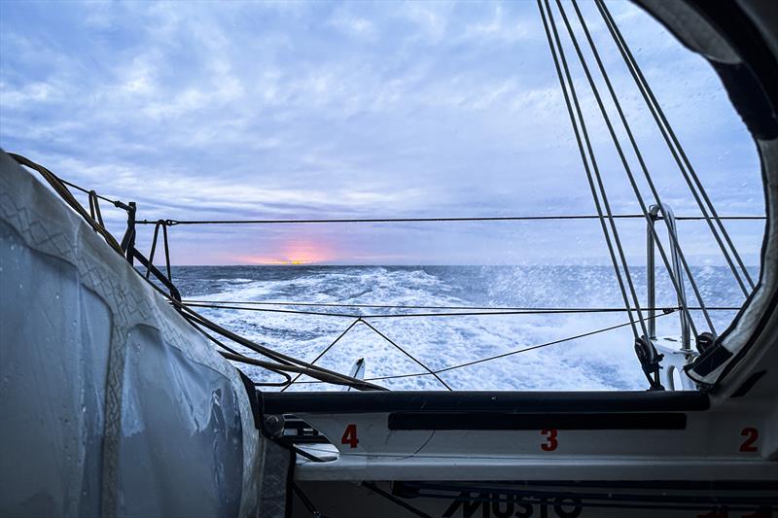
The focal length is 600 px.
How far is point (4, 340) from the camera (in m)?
1.053
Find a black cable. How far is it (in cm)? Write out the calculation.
Pixel: (432, 219)
Endpoints: (140, 224), (762, 219)
Span in pixels = sqrt((762 - 140)^2 + (224 - 219)^2) = 622 px
Actual span: about 260.2 cm
Depth = focal length * actual span / span in pixels = 600 * 260.2 / 622 = 251.0 cm
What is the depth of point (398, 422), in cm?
177.9
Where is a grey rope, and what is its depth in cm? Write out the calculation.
Pixel: (325, 351)
Endpoints: (281, 391), (359, 319)
Span in pixels = sqrt((359 - 281)^2 + (391 - 319)^2) = 106 px
Actual span: about 45.0 cm
Depth = focal length * actual span / span in pixels = 600 * 45.0 / 106 = 254.7 cm
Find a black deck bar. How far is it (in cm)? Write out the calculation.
Pixel: (483, 402)
Endpoints: (262, 402), (709, 402)
Span in pixels = 709 - 262 = 447 px
Actual span: about 128.6 cm
Depth = focal length * actual span / span in pixels = 600 * 128.6 / 447 = 172.6 cm
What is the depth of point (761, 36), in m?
1.135
